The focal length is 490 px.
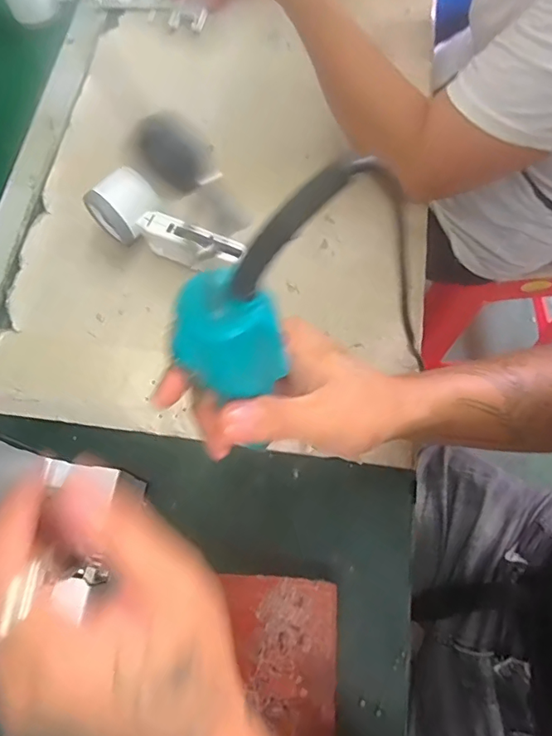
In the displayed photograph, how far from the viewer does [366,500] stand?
40.7 cm

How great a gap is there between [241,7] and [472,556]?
2.301 feet

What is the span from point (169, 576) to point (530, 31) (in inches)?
17.94

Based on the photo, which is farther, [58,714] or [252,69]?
[252,69]

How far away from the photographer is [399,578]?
0.386 m

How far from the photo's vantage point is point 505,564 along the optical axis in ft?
1.621

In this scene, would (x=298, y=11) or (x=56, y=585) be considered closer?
(x=56, y=585)

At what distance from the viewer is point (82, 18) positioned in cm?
60.7

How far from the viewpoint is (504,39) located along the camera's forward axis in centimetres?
39.0

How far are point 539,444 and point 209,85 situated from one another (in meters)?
0.522

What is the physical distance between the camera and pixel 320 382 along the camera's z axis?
259 mm

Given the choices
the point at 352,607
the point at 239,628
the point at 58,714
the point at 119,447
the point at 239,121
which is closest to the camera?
the point at 58,714

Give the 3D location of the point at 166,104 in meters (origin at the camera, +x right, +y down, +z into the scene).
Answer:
(-0.127, -0.304, 0.563)

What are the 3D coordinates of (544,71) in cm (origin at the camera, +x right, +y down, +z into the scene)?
(20.7, -22.9, 37.7)

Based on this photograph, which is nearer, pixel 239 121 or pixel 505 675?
pixel 505 675

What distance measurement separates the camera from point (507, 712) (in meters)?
0.459

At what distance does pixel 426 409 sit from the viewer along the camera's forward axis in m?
0.308

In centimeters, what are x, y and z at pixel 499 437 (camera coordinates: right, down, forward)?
(16.7, 5.2, 36.4)

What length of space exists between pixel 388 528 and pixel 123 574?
0.839 ft

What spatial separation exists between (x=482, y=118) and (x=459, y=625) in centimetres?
49.7

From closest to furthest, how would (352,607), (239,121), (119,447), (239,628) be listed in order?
(239,628)
(352,607)
(119,447)
(239,121)

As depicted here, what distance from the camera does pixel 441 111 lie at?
42.5 cm

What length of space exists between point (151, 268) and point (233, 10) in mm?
372
